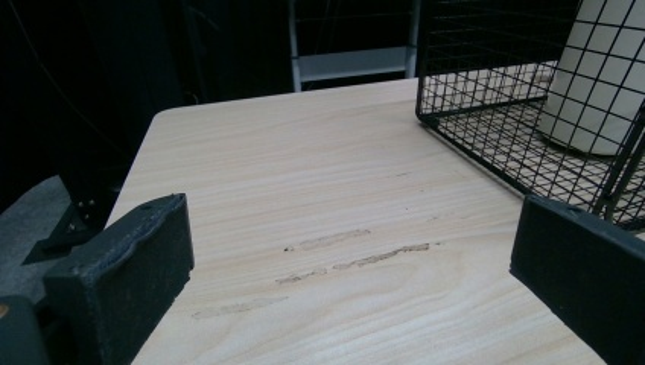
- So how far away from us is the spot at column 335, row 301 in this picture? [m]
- From where the picture was taken, the spot at column 335, row 301 is about 0.180 metres away.
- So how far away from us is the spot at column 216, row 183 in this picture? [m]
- From where the picture was taken, the spot at column 216, row 183 is about 0.296 metres away.
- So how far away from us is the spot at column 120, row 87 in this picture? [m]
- From where the picture was taken, the spot at column 120, row 87 is about 1.178 metres away.
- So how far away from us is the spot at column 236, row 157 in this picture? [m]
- From where the picture was taken, the spot at column 236, row 157 is about 0.336 metres away.
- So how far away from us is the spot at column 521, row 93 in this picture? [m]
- From where the picture was taken, the spot at column 521, row 93 is about 0.438 metres away.
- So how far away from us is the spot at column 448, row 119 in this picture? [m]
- From where the picture was taken, the spot at column 448, row 119 is about 0.375 metres away.
